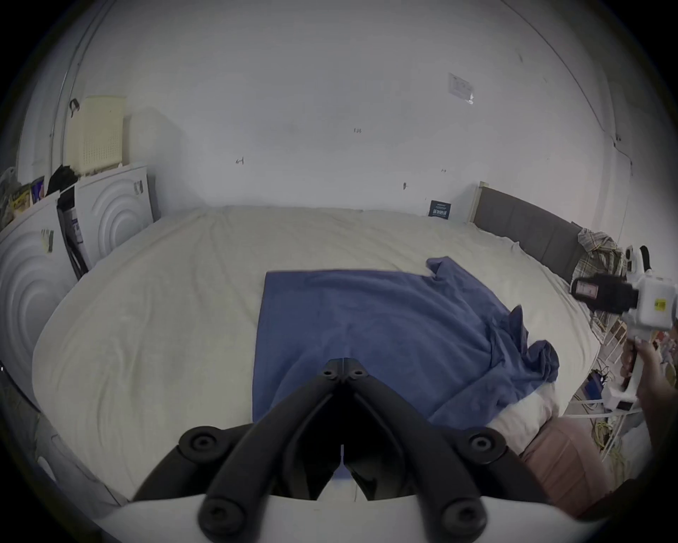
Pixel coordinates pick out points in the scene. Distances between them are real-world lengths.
[request] distance between the point at (485, 223) and the point at (320, 163)?
[reply] 1.119m
[request] Who's closer to the camera, the point at (483, 220) or the point at (436, 334)?
[reply] the point at (436, 334)
[request] What is the depth value of the point at (485, 223)?
[reply] 1.087m
[request] distance the point at (311, 392) and the point at (375, 407)
[reply] 0.029m
